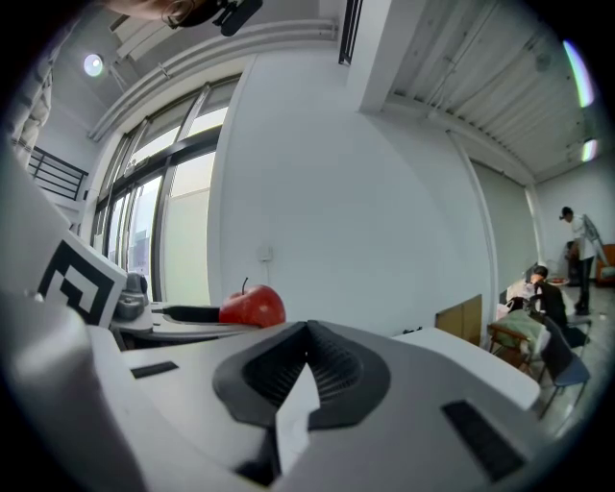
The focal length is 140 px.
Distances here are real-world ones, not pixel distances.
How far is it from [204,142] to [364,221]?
1.75 m

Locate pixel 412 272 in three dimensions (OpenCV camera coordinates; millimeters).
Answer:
(635, 156, 778)

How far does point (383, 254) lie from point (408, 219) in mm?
300

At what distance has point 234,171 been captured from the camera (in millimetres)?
819

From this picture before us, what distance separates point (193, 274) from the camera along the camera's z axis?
103.2 cm

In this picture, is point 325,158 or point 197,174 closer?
point 325,158

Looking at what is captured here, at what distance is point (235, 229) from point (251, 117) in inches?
36.52

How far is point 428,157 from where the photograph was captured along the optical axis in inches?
34.79

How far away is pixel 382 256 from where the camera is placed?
2.573 feet

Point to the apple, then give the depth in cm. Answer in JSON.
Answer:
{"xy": [252, 307], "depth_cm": 14.0}

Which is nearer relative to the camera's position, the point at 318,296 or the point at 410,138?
the point at 318,296

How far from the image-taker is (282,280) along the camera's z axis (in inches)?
29.89

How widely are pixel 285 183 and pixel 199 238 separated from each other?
2.930 feet

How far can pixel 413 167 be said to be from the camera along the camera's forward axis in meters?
0.86

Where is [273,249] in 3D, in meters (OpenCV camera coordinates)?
(-0.197, 0.012, 0.776)

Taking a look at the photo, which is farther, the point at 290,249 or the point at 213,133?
the point at 213,133

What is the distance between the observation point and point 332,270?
2.526ft

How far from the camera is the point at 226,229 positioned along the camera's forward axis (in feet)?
2.56
